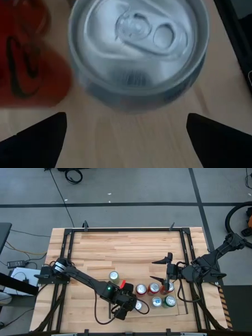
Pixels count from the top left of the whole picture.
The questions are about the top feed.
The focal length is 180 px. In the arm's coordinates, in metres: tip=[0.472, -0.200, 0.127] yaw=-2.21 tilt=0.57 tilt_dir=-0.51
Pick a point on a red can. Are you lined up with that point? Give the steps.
Red can: pixel (16, 61)
Where the gripper would land: (129, 125)
Error right in the picture ≈ -0.059 m
Error up in the picture ≈ 0.031 m
Picture right, in the arm's axes = (cos(yaw), sin(yaw)) = (cos(-2.21), sin(-2.21)) = (-0.597, -0.803)
Picture up, in the arm's axes = (-sin(yaw), cos(yaw)) = (0.803, -0.597)
Move = error right × picture right + error up × picture up = -0.059 × (-0.597, -0.803) + 0.031 × (0.803, -0.597) = (0.060, 0.029) m
Target = tip + move = (0.472, -0.200) + (0.060, 0.029) = (0.532, -0.171) m
Length of the move = √(0.060² + 0.029²) = 0.067 m
Lined up (within 0.02 m)? 0.067 ≥ 0.02, so no
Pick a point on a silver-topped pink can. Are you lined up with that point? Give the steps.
Silver-topped pink can: pixel (138, 39)
Where the gripper would land: (129, 125)
Error right in the picture ≈ 0.005 m
Error up in the picture ≈ 0.034 m
Picture right, in the arm's axes = (cos(yaw), sin(yaw)) = (cos(-2.21), sin(-2.21)) = (-0.597, -0.803)
Picture up, in the arm's axes = (-sin(yaw), cos(yaw)) = (0.803, -0.597)
Move = error right × picture right + error up × picture up = 0.005 × (-0.597, -0.803) + 0.034 × (0.803, -0.597) = (0.024, -0.024) m
Target = tip + move = (0.472, -0.200) + (0.024, -0.024) = (0.496, -0.224) m
Length of the move = √(0.024² + (-0.024)²) = 0.034 m
Lined up (within 0.02 m)? 0.034 ≥ 0.02, so no
